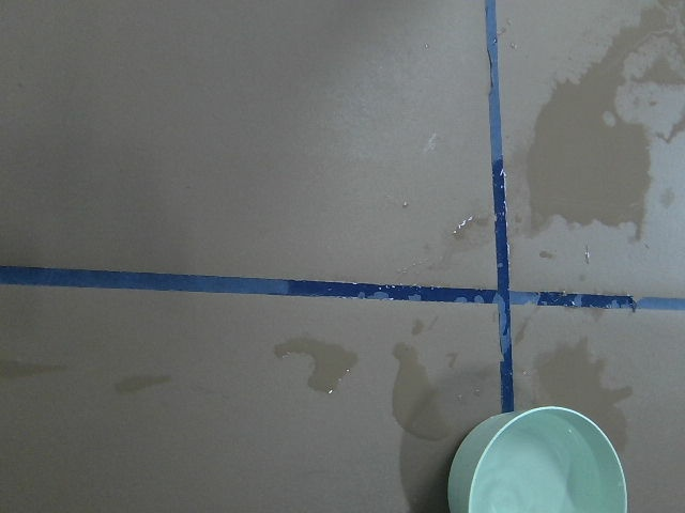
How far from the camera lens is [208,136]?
0.309 m

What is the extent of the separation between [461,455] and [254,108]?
261 mm

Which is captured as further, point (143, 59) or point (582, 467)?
point (582, 467)

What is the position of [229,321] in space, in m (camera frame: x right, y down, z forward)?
(-0.068, 0.037, 0.299)

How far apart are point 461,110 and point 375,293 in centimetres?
15.6

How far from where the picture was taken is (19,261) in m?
0.267

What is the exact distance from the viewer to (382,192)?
343 mm

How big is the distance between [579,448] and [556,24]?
336 millimetres

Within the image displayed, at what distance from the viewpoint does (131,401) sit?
0.276m

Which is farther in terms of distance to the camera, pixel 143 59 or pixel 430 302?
pixel 430 302

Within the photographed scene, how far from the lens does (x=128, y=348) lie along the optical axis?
0.915 feet

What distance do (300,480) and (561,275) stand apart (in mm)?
243

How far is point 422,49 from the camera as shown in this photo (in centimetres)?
36.9

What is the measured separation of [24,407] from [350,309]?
18.9cm

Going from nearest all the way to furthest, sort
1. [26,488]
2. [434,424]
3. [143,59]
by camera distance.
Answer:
1. [26,488]
2. [143,59]
3. [434,424]

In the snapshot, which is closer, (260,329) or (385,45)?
(260,329)

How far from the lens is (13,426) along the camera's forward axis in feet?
0.842

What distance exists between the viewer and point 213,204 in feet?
0.999

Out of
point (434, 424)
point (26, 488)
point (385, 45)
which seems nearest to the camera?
point (26, 488)

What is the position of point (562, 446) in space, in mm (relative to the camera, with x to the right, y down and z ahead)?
(151, 129, 342)

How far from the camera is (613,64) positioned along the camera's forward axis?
0.432m

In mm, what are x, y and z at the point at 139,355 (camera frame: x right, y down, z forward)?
(-114, 54, 280)

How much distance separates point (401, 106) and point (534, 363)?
21.1cm
